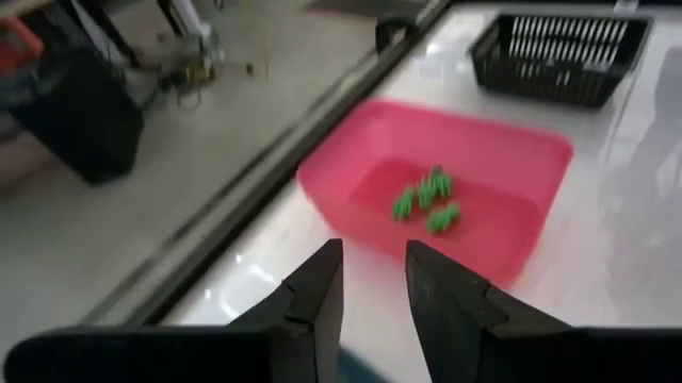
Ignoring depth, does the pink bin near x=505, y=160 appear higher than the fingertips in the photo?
yes

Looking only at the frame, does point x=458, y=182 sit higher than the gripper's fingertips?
yes

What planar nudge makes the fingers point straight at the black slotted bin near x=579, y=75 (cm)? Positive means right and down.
[21.7, -5.2]

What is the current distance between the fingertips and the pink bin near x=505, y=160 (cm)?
22.9

